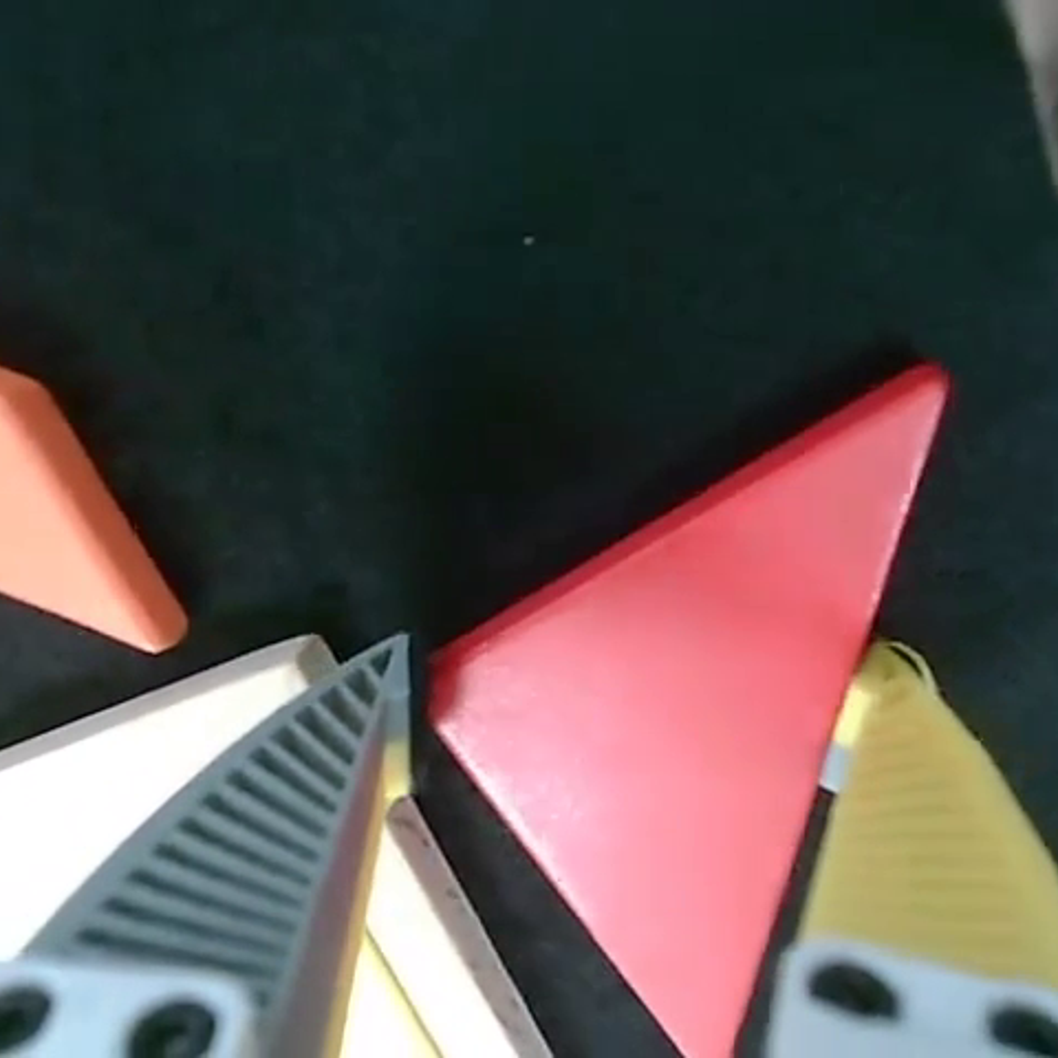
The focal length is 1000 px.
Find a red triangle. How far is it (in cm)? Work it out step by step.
Position in the image: (642, 715)
Edge pixels: (505, 613), (832, 719)
Size in the image = sqrt((832 - 505)^2 + (719 - 613)^2) = 344 px
Actual size ≈ 3.9 cm
Distance from the camera = focal length * actual size / size in the image = 1000 * 3.9 / 344 = 11.3 cm
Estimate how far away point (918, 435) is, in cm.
10.2
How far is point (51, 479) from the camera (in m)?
0.117
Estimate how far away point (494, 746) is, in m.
0.120
